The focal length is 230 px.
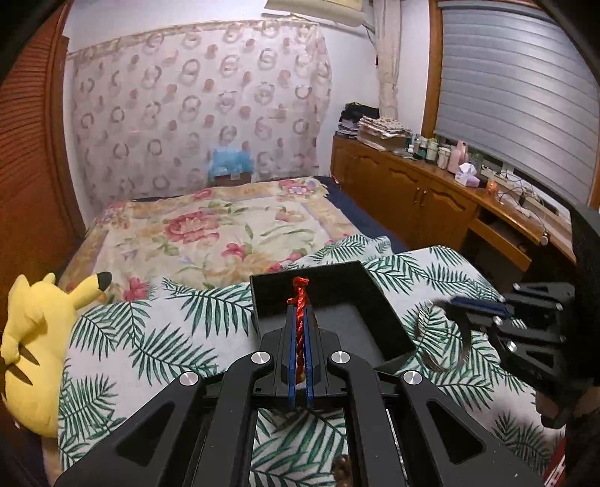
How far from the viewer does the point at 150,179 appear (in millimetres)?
1591

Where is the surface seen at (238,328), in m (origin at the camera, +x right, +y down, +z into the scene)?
(-0.070, 0.084, 0.246)

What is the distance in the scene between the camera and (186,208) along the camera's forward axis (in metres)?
1.09

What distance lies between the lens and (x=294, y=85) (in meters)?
1.59

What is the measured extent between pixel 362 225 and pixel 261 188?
627 millimetres

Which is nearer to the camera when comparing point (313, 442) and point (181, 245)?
point (313, 442)

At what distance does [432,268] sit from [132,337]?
461mm

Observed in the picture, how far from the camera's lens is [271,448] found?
146 mm

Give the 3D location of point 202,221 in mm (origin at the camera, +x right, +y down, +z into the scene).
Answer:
(-450, -156, 997)

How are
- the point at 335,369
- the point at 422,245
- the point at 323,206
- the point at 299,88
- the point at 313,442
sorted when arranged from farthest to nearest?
1. the point at 299,88
2. the point at 422,245
3. the point at 323,206
4. the point at 313,442
5. the point at 335,369

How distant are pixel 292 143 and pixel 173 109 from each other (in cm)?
109.4

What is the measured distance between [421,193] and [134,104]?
2.23 metres

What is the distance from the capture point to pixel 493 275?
1.10 meters

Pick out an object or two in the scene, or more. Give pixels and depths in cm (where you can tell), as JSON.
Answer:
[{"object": "floral bed", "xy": [210, 232], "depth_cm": 92.8}, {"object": "yellow plush toy", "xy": [34, 348]}, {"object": "bangle", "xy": [444, 341]}, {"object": "black open box", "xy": [339, 300], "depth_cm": 28.0}, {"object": "red braided cord bracelet", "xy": [299, 330]}]

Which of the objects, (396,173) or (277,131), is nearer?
(396,173)

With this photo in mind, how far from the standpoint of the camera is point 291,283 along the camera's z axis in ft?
0.82

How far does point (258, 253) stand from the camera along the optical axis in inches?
32.31

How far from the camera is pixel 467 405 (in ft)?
0.54
